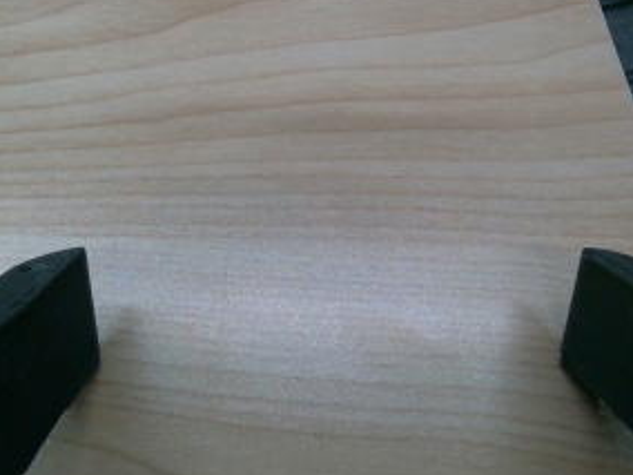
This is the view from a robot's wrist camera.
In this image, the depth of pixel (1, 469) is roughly 0.06 m.
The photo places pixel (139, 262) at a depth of 0.11 m.
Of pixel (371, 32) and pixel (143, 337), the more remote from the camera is pixel (371, 32).
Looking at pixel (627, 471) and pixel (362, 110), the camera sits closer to pixel (627, 471).
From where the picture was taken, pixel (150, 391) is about 0.09 m away.
